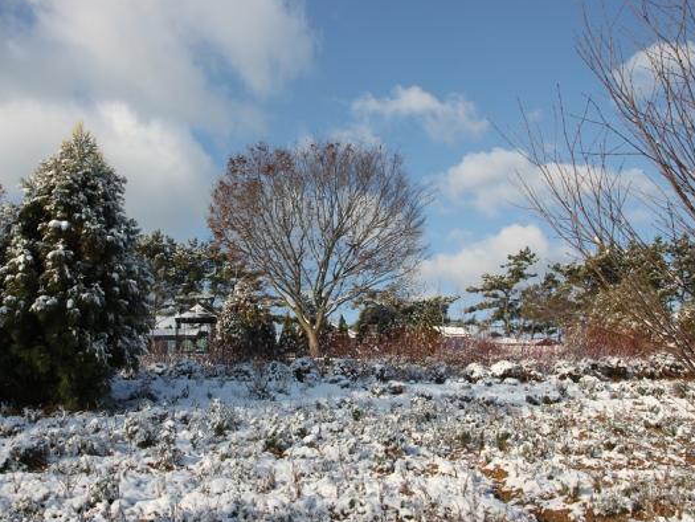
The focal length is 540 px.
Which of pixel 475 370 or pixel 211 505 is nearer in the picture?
pixel 211 505

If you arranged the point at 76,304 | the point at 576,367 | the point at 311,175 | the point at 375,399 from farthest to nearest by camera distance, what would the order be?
the point at 311,175 > the point at 576,367 > the point at 375,399 > the point at 76,304

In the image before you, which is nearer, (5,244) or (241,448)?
(241,448)

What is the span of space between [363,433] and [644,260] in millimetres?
5296

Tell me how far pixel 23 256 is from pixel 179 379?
409cm

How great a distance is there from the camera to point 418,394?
948cm

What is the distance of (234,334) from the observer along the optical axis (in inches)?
704

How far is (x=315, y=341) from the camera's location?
787 inches

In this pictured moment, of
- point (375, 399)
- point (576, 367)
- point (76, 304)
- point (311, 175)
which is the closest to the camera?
point (76, 304)

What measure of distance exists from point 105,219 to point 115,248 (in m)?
0.58

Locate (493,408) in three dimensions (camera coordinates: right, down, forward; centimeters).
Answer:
(228, 233, 875)

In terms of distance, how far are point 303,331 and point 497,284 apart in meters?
21.0

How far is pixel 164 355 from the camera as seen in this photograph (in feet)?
49.3

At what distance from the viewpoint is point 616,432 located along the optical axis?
7.30 metres

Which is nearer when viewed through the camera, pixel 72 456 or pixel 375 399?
pixel 72 456

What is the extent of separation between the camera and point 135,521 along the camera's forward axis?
4.35 metres

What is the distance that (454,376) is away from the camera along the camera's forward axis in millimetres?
12196

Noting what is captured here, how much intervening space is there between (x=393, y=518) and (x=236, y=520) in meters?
1.31

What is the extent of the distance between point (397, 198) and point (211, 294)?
15.4 metres

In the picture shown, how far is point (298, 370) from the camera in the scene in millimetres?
11659

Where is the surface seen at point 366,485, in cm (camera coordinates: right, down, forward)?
(17, 216, 526)

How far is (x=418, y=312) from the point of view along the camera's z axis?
2339 cm

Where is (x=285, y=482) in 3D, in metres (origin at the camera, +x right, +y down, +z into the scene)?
(-0.62, 2.20, 5.38)
